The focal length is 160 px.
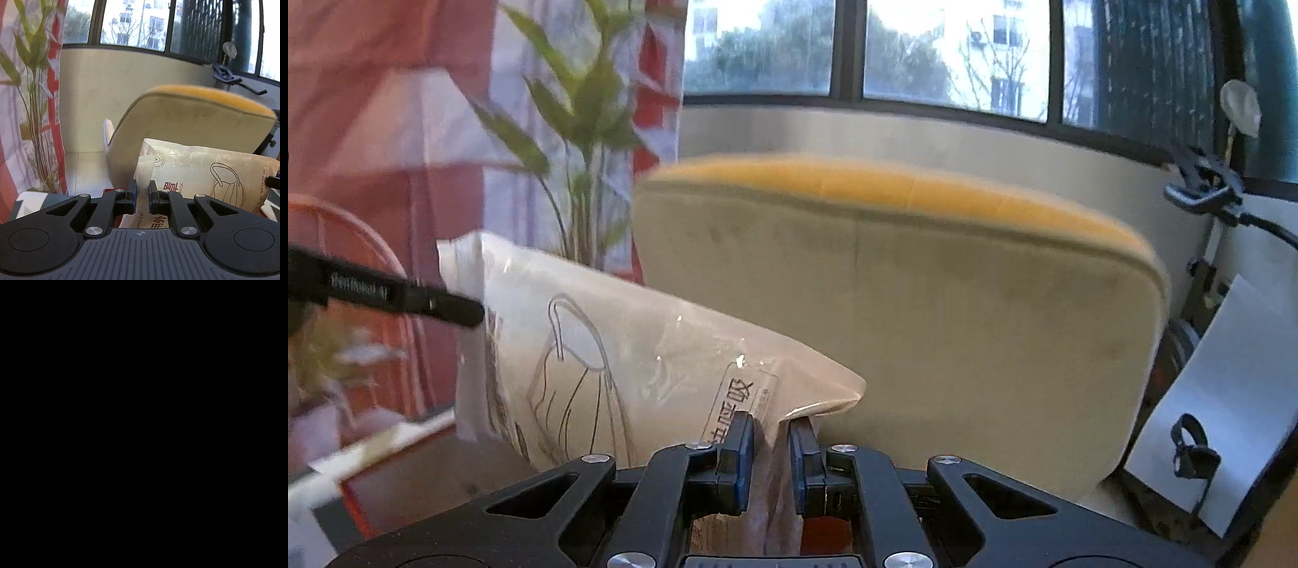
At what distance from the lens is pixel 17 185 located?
1.138ft

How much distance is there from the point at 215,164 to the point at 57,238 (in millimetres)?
177

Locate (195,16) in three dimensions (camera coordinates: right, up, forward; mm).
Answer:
(638, 1455, 1395)

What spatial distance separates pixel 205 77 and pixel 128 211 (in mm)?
1819

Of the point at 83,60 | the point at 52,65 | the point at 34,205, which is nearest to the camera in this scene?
the point at 34,205

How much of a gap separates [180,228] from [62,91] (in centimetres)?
149.6

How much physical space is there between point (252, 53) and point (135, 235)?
197.7 cm

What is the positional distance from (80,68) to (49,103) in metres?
0.876

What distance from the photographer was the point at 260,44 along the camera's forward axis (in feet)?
3.562

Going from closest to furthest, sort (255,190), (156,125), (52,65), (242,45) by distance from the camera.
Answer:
(255,190) < (156,125) < (52,65) < (242,45)

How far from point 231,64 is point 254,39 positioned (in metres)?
0.465

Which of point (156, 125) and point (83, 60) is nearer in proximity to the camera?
point (156, 125)

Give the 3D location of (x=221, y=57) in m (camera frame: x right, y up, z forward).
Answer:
(0.980, 1.011, 1.598)

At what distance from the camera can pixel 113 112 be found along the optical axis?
1.499 m

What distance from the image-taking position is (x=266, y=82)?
1.064m

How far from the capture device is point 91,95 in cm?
137.6

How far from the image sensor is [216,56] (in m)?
1.673

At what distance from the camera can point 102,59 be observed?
4.153 ft

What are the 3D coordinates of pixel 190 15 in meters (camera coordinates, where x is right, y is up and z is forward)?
(0.573, 1.448, 1.375)

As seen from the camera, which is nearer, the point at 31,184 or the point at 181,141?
the point at 181,141

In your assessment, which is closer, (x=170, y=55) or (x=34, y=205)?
(x=34, y=205)

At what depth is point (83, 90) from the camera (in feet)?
4.387

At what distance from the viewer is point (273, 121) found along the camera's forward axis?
31.5 cm
